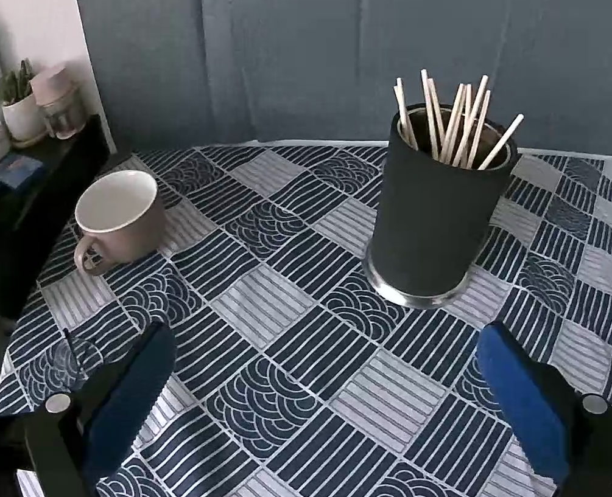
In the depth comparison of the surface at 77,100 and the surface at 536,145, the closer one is the surface at 77,100.
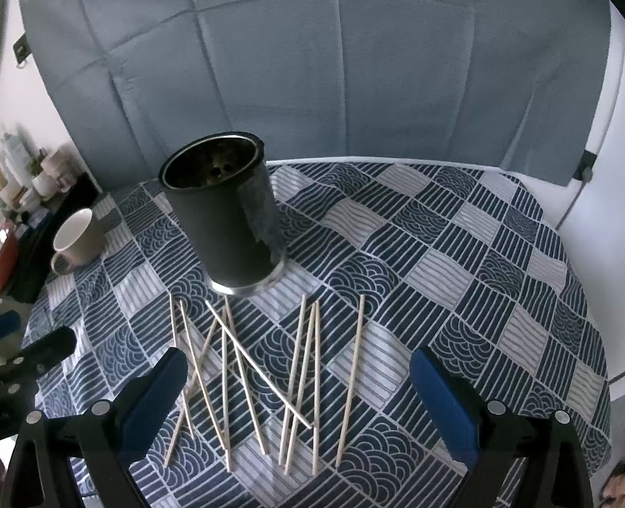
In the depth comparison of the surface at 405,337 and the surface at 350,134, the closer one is the surface at 405,337.
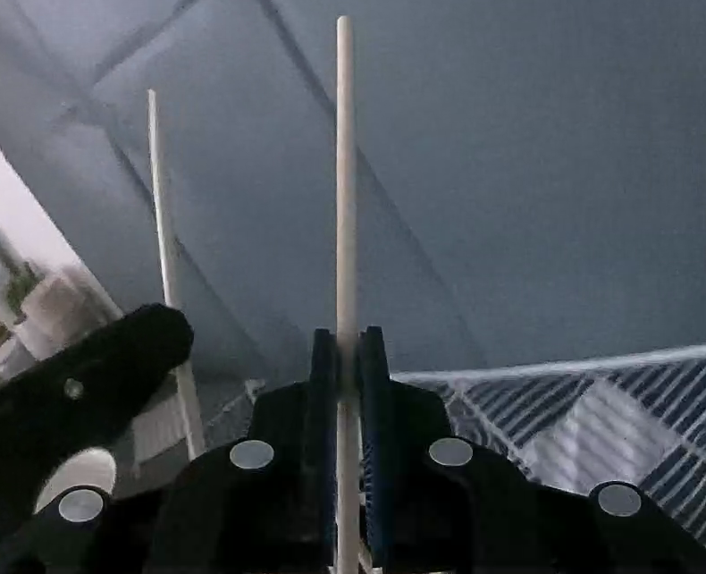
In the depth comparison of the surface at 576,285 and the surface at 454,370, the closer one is the surface at 576,285.
